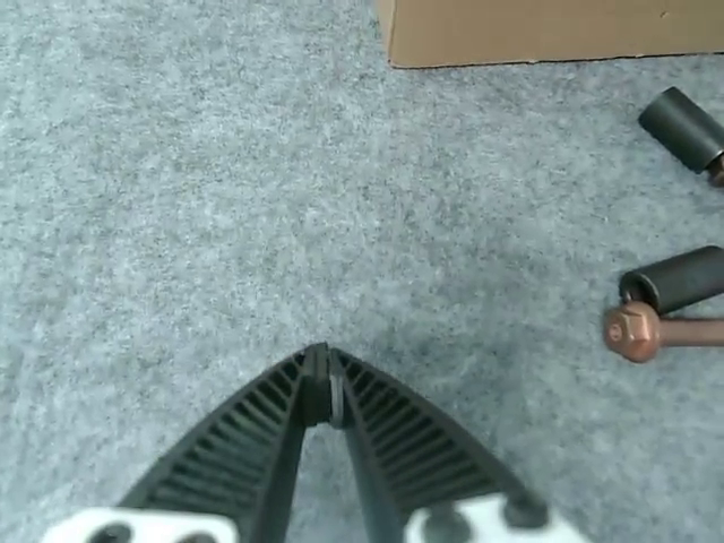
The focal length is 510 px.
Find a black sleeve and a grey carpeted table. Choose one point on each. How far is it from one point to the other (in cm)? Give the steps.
Black sleeve: pixel (679, 278), depth: about 17.4 cm
Grey carpeted table: pixel (170, 170), depth: about 19.9 cm
Gap across the image: about 18.7 cm
Depth gap = 19.9 - 17.4 = 2.5 cm
Straight-line distance = sqrt(gap across the image^2 + depth gap^2) = sqrt(18.7^2 + 2.5^2) = 18.9 cm
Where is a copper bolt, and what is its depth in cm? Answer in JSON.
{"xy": [647, 332], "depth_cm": 16.5}
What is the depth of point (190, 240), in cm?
18.7
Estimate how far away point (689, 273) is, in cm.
17.5
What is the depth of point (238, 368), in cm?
16.8
